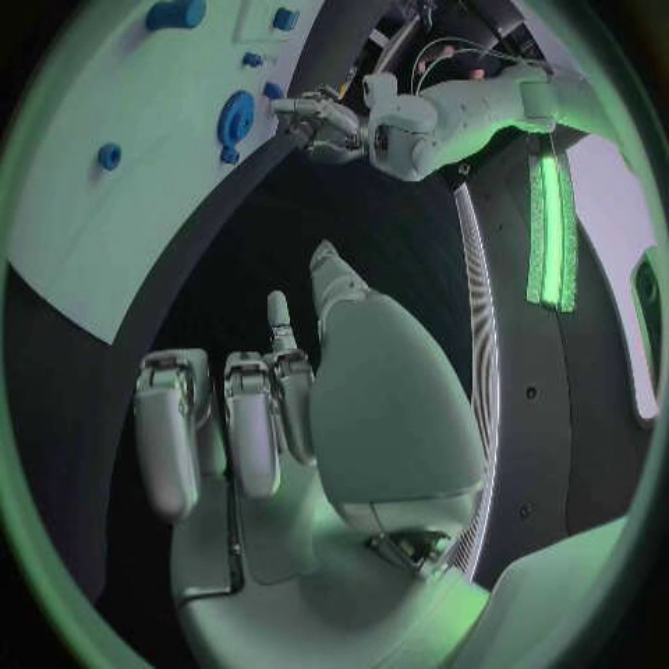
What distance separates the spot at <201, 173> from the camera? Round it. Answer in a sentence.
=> The camera is 7 in from the spot at <201, 173>.
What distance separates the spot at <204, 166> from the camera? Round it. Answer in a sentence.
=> The camera is 7 in from the spot at <204, 166>.
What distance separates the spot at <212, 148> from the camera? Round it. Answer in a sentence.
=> The camera is 6 in from the spot at <212, 148>.
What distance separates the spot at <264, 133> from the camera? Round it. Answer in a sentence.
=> The camera is 10 in from the spot at <264, 133>.
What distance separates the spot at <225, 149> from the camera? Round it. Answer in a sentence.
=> The camera is 7 in from the spot at <225, 149>.
